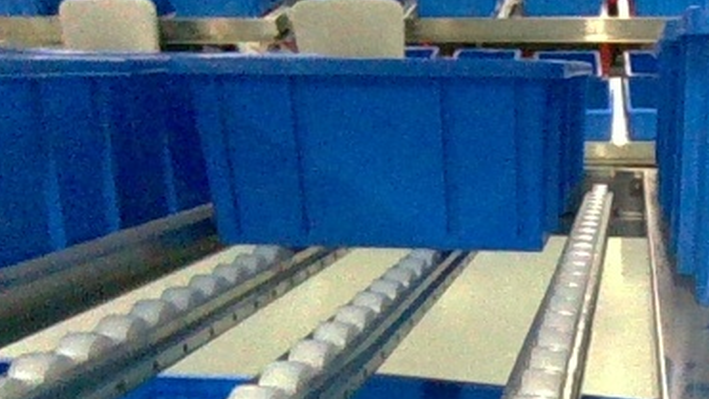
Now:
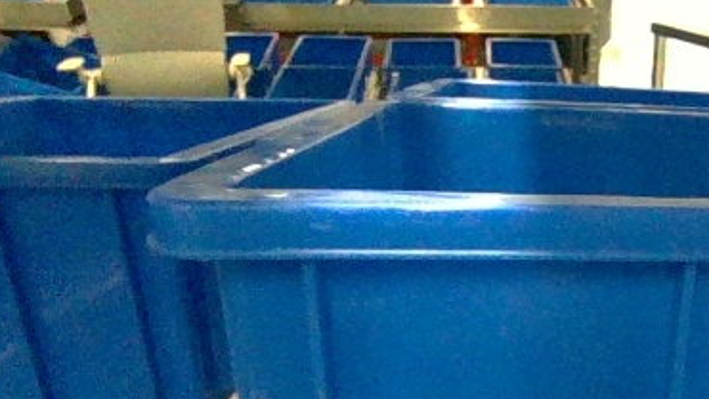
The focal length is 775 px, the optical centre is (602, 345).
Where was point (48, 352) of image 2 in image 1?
[446, 193]
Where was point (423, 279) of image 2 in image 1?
out of view
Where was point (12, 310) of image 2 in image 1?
[431, 162]
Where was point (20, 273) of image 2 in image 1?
[440, 137]
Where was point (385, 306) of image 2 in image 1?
out of view
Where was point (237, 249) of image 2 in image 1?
out of view
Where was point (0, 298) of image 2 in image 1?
[425, 154]
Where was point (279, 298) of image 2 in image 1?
out of view
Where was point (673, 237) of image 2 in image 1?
out of view
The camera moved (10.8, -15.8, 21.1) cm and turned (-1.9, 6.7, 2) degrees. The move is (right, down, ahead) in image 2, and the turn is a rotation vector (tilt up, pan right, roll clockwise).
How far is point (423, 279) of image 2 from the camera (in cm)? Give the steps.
Match in image 1: out of view, so can't triangulate
Depth by eye ≈ 21.1 cm
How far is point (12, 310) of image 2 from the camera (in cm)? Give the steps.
Match in image 1: (431, 162)
Lens distortion: small
Without the rotation = (431, 162) rotated by (1.9, -6.7, -2) degrees = (324, 136)
Shift in x = 324 - 12 = 312 px
Pixels from centre = 324 - 602 = -278 px
Depth = (focal length × move right - pixels from centre × move ahead) / shift = (775 × 10.8 - (-278) × 21.1) / 312 = (8370 - (-5865.8)) / 312 = 14235.8 / 312 = 45.6 cm
